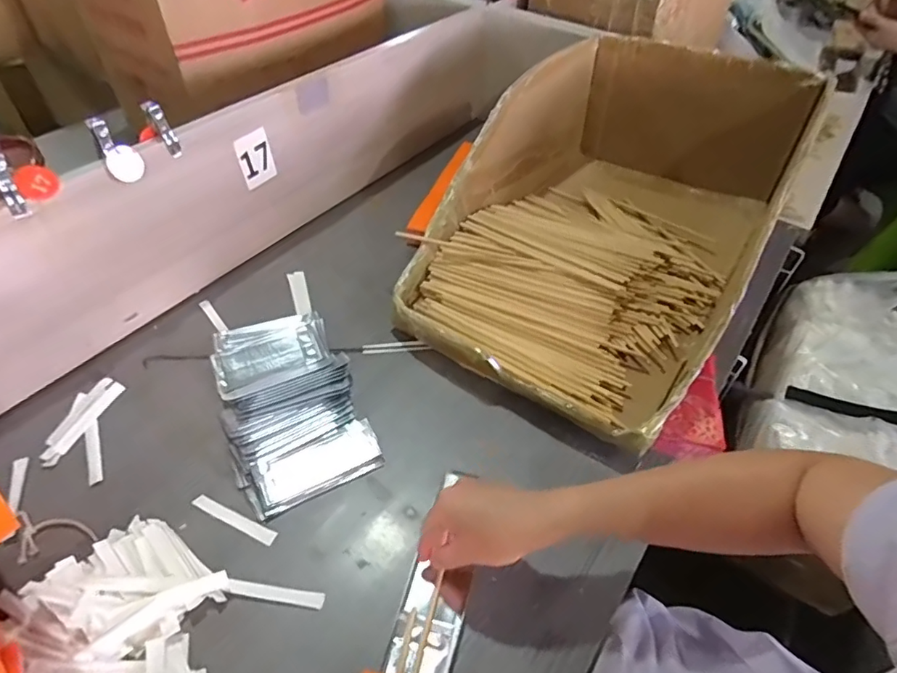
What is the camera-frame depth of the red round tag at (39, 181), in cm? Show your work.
Edges: (14, 182), (60, 182)
Physical span across the line of sight ≈ 4.5 cm
Apparent span = 60 − 14 = 46 px
Focal length ≈ 510 px
Depth = focal length × physical span ÷ apparent span = 510 × 4.5 ÷ 46 = 49.9 cm
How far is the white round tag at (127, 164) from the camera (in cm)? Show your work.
Edges: (104, 164), (145, 164)
Physical span across the line of sight ≈ 4.3 cm
Apparent span = 145 − 104 = 41 px
Depth = focal length × physical span ÷ apparent span = 510 × 4.3 ÷ 41 = 53.5 cm
